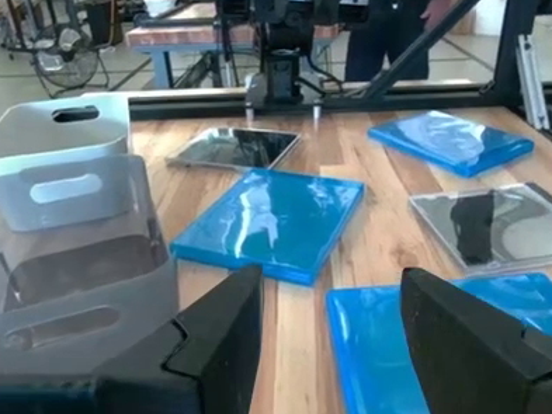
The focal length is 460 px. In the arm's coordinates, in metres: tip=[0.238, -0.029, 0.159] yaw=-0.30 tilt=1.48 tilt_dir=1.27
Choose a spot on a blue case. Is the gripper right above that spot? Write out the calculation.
Blue case: at (273, 226)
Spot straight below the gripper: below the picture
Gap right in the picture ≈ -0.040 m
Gap up in the picture ≈ 0.290 m
Picture right, in the arm's axes = (cos(yaw), sin(yaw)) = (cos(-0.30), sin(-0.30)) = (0.955, -0.296)
Picture up, in the arm's axes = (-sin(yaw), cos(yaw)) = (0.296, 0.955)
Move = gap right * picture right + gap up * picture up = -0.040 * (0.955, -0.296) + 0.290 * (0.296, 0.955) = (0.048, 0.289) m
Target = tip + move = (0.238, -0.029) + (0.048, 0.289) = (0.286, 0.260) m
Distance to move = sqrt(0.048^2 + 0.289^2) = 0.293 m
Lined up (within 0.02 m)? 0.293 >= 0.02, so no
